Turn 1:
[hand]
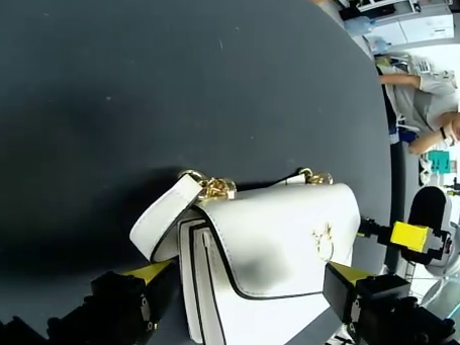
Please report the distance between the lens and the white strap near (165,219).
~0.108 m.
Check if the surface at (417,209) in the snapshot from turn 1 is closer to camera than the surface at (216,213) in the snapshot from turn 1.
No.
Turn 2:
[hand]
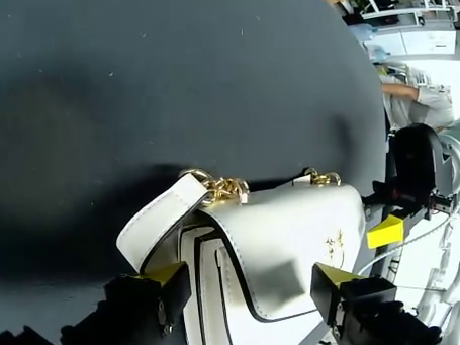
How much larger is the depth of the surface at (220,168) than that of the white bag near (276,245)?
~0.051 m.
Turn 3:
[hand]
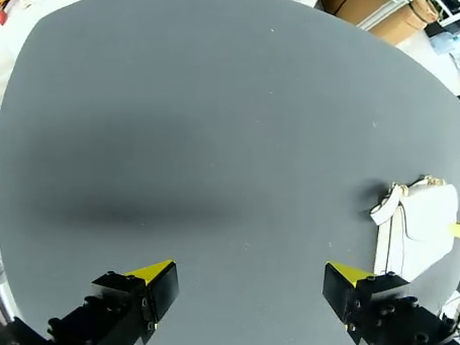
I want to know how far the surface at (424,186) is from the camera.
~0.260 m.
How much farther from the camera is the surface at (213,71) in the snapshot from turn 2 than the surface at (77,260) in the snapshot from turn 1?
0.036 m.
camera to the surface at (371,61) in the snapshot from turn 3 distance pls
~0.271 m.
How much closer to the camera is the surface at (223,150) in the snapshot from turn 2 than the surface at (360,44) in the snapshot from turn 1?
2.595 m.
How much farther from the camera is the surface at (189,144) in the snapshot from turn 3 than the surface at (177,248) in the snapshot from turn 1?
0.084 m.
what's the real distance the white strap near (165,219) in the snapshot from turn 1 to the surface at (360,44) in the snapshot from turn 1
~4.190 m.
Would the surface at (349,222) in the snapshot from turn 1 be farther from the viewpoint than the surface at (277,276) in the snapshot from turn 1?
Yes.
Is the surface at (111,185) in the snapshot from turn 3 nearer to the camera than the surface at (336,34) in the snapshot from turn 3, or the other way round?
The surface at (111,185) in the snapshot from turn 3.
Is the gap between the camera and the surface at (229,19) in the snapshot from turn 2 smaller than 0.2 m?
Yes.
